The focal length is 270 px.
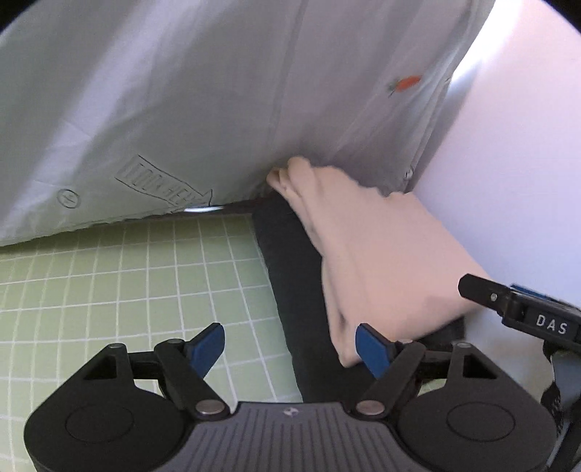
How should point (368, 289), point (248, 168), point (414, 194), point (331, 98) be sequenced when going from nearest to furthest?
point (368, 289), point (331, 98), point (248, 168), point (414, 194)

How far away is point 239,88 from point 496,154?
0.336 metres

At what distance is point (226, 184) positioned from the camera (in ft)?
1.080

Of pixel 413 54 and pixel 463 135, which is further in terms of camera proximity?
pixel 463 135

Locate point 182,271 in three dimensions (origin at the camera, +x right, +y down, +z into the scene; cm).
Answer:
(-13.9, 1.2, 32.8)

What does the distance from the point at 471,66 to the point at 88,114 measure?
19.88 inches

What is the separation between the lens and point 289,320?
0.277 m

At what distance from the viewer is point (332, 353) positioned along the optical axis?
0.243 m

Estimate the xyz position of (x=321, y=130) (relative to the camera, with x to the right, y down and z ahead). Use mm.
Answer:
(39, -164, 309)

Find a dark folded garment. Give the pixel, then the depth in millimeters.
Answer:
(294,283), 285 millimeters

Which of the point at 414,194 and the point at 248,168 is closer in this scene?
the point at 248,168

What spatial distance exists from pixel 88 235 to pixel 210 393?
1.265 feet

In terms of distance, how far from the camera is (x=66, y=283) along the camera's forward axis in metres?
0.261

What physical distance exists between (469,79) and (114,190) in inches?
19.98

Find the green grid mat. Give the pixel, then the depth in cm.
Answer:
(127, 283), 29.2 cm

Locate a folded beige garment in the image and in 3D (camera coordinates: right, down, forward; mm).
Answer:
(378,261), at (86, 0, 255)

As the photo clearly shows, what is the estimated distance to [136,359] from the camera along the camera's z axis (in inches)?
3.26

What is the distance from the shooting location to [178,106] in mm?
216

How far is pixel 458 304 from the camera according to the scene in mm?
243

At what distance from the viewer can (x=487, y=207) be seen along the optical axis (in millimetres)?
297
